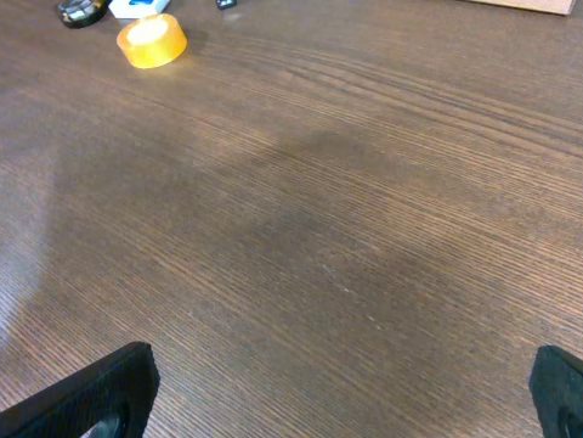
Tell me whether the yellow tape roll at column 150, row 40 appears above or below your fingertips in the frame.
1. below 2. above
2
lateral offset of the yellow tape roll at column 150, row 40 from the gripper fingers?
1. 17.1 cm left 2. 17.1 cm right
1
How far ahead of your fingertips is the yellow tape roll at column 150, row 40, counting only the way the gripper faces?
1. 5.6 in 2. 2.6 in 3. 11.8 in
3
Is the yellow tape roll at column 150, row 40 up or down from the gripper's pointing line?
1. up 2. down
1
